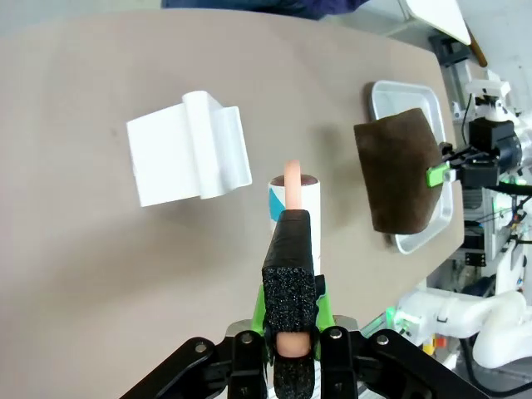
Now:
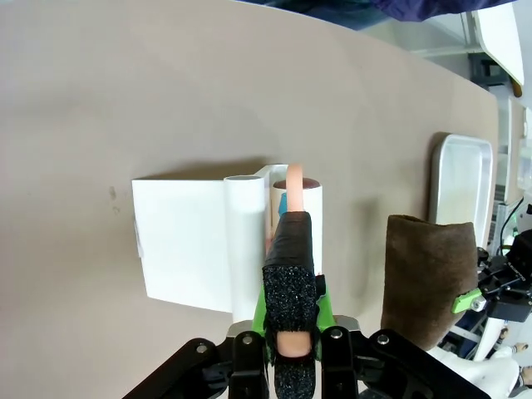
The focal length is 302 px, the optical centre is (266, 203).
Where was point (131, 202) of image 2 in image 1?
[127, 138]
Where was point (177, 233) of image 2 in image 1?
[158, 147]
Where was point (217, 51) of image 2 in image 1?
[174, 41]
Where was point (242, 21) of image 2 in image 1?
[188, 20]
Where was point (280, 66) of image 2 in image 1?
[219, 45]
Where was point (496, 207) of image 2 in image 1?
hidden
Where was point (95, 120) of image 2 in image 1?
[100, 88]
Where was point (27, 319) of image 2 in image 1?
[50, 236]
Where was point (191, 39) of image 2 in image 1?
[156, 36]
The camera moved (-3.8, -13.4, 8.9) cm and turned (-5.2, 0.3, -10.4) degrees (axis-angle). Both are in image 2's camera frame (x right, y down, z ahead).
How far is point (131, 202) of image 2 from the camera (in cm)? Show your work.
Same point in image 1: (127, 138)
Lens distortion: too large to triangulate
Depth by eye ≈ 22.8 cm
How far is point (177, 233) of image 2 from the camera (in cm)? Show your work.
Same point in image 1: (158, 147)
Lens distortion: too large to triangulate
Depth by eye ≈ 22.0 cm
